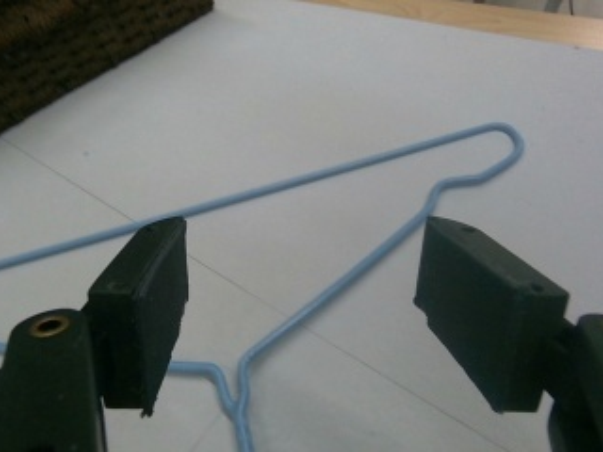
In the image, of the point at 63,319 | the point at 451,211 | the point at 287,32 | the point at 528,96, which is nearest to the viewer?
the point at 63,319

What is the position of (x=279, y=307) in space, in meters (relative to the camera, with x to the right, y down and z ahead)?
(-0.011, 0.039, 0.193)

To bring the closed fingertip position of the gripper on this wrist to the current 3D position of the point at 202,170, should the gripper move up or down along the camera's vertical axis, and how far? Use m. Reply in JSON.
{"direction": "up", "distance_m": 0.042}

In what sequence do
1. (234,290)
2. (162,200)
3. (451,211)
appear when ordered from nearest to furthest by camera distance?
1. (234,290)
2. (451,211)
3. (162,200)

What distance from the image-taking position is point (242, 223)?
22.9 centimetres

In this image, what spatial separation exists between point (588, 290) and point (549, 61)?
0.199 meters

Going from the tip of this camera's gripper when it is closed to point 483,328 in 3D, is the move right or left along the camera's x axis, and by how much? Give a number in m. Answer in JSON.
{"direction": "right", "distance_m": 0.036}

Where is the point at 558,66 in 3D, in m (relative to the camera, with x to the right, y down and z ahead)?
(0.182, -0.113, 0.305)

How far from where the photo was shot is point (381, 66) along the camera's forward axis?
12.75 inches

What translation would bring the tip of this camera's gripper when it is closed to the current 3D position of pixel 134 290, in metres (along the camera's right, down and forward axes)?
(-0.028, 0.005, -0.045)

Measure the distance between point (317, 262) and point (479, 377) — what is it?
0.129 m

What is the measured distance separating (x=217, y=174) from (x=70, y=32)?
0.195m

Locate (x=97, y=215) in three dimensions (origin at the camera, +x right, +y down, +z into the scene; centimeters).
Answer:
(-12.5, -0.6, 24.1)

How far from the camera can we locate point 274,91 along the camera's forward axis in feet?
1.030

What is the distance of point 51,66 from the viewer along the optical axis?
1.043 feet

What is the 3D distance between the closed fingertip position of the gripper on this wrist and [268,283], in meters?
0.093

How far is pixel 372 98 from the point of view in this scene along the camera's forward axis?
0.298 m

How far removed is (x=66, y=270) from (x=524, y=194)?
252 millimetres

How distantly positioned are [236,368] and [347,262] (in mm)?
74

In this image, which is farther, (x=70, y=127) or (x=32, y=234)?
(x=70, y=127)

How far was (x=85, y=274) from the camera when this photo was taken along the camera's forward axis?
213 millimetres

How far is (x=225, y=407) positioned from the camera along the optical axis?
0.540 feet

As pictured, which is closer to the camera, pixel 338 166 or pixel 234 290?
pixel 234 290

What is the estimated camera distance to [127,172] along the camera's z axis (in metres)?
0.265

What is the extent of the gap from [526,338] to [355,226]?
0.492ft

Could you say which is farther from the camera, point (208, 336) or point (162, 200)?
point (162, 200)

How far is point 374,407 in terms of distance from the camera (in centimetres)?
16.2
